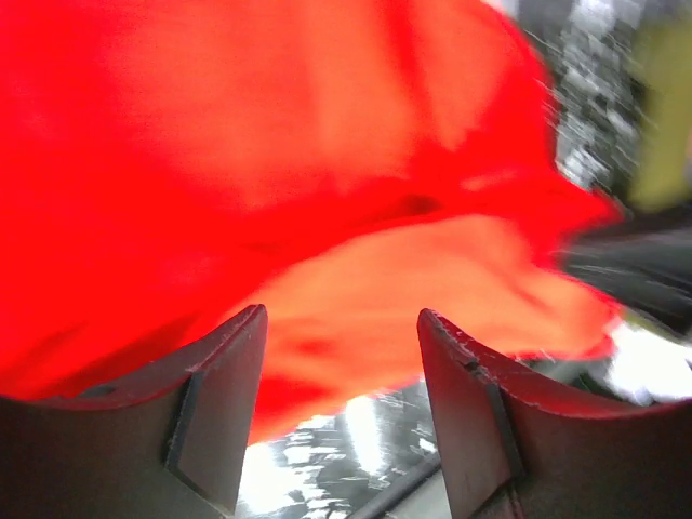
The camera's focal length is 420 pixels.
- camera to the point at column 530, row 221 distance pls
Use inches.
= 11.0
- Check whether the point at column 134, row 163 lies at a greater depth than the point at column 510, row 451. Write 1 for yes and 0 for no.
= 1
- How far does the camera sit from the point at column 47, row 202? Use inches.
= 6.7
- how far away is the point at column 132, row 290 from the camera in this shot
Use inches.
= 7.6
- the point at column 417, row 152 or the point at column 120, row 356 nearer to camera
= point at column 120, row 356
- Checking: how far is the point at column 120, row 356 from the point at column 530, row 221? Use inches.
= 9.9
